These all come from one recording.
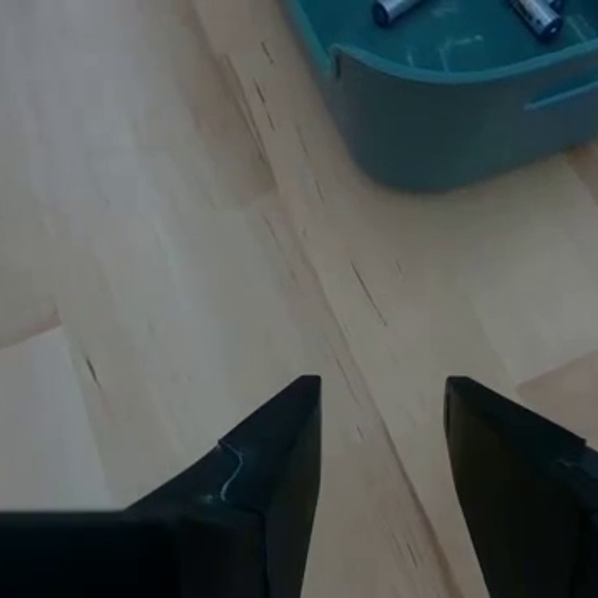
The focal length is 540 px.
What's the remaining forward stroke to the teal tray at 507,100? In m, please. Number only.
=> 0.059
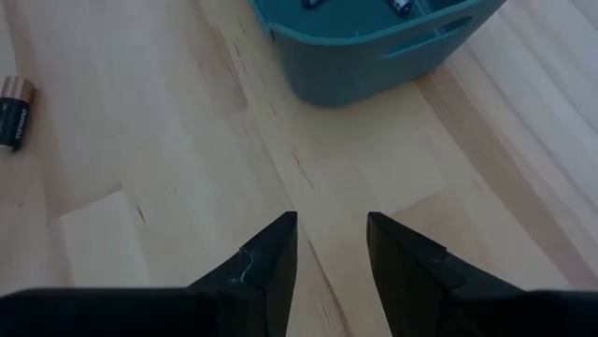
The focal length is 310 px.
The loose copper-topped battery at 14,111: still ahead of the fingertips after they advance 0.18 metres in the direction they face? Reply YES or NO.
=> NO
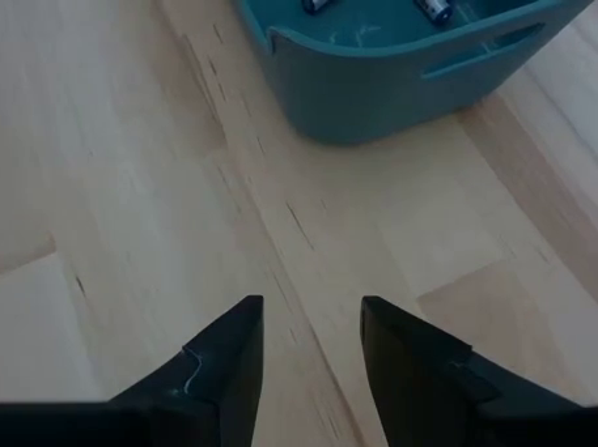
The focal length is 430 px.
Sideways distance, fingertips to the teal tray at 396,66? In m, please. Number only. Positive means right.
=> 0.031
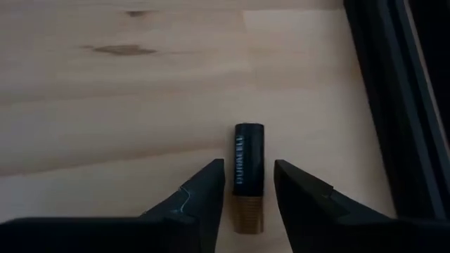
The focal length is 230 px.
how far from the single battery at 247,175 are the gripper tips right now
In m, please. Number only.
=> 0.011
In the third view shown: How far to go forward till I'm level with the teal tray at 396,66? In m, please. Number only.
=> 0.053
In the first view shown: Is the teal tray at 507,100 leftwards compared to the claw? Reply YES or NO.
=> NO
